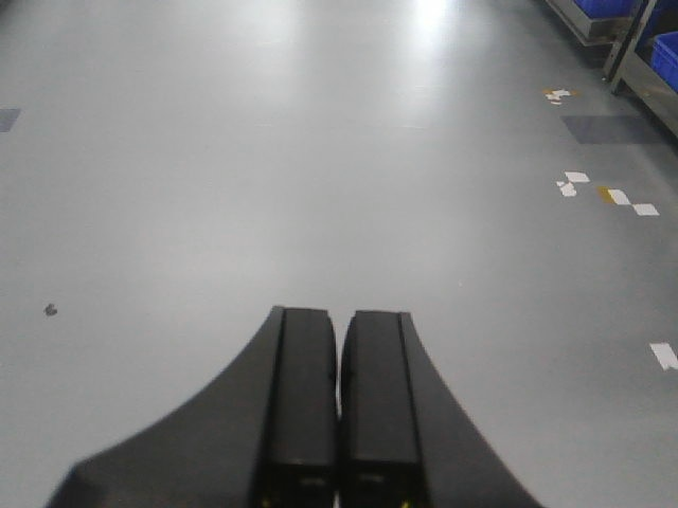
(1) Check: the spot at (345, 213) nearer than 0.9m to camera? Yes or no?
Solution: no
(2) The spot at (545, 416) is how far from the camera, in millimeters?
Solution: About 1130mm from the camera.
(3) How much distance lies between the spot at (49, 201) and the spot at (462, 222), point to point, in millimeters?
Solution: Close to 1197mm.
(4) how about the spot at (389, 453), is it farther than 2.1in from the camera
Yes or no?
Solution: yes
